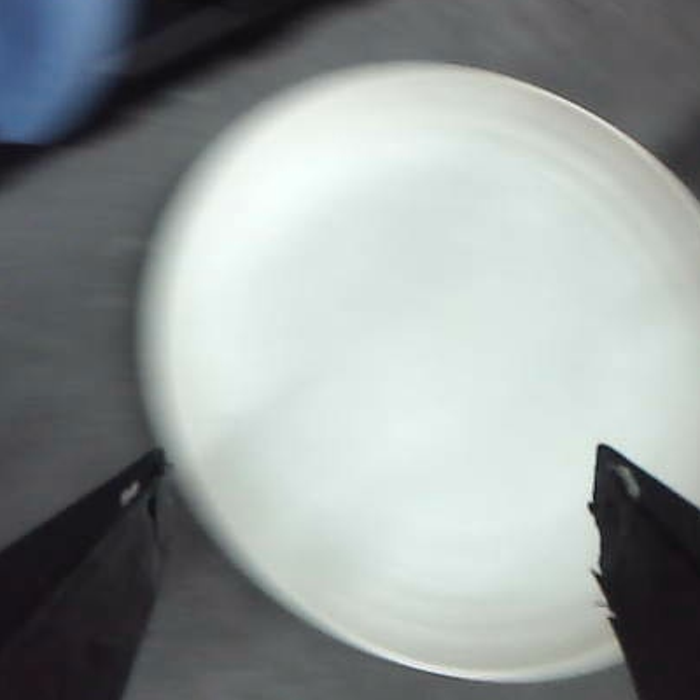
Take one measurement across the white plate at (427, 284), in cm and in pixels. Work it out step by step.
True size ≈ 20.8 cm
Opposite edges: (242, 565), (662, 166)
Size in the image = √((662 − 242)² + (565 − 166)²) = 579 px
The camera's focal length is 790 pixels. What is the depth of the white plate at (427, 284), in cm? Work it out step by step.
Distance from the camera = focal length × true size / size in the image = 790 × 20.8 / 579 = 28.4 cm
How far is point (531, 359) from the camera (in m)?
0.286
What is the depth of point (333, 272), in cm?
28.9
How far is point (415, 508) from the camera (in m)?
0.263
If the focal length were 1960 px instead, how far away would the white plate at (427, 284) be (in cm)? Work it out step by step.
Distance from the camera = focal length × true size / size in the image = 1960 × 20.8 / 579 = 70.4 cm
